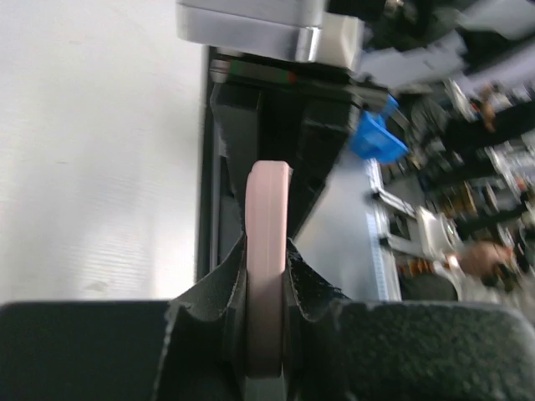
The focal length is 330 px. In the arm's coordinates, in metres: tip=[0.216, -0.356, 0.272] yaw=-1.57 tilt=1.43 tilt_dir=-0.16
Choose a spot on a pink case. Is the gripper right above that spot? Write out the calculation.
Pink case: pixel (268, 183)
Going straight down, the gripper lands at: (61, 305)
Offset right in the image ≈ -0.036 m, ignoring height (the point only appears right of the landing spot because of the viewpoint)
Offset up in the image ≈ 0.003 m
Image right, in the arm's axes = (cos(yaw), sin(yaw)) = (cos(-1.57), sin(-1.57)) = (0.001, -1.000)
Image up, in the arm's axes = (-sin(yaw), cos(yaw)) = (1.000, 0.001)
Move = offset right * image right + offset up * image up = -0.036 * (0.001, -1.000) + 0.003 * (1.000, 0.001) = (0.003, 0.036) m
New position = tip + move = (0.216, -0.356) + (0.003, 0.036) = (0.219, -0.320) m
Length of the move = sqrt(0.003^2 + 0.036^2) = 0.036 m
Lined up (within 0.02 m)? 0.036 >= 0.02, so no
